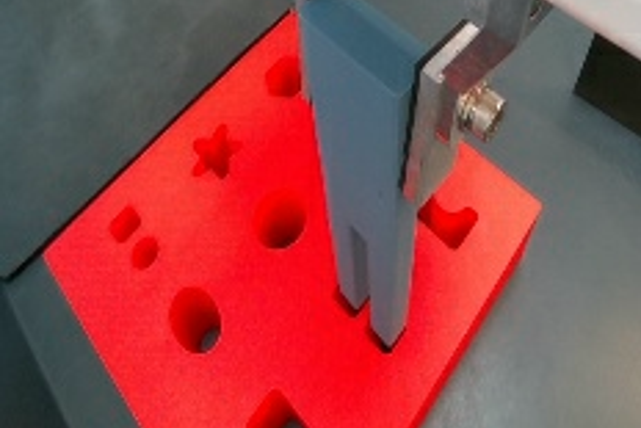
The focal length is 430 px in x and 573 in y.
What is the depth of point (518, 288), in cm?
29.7
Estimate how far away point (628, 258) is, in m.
0.300
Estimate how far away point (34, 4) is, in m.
0.322
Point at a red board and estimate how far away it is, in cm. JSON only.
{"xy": [219, 222], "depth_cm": 28.0}
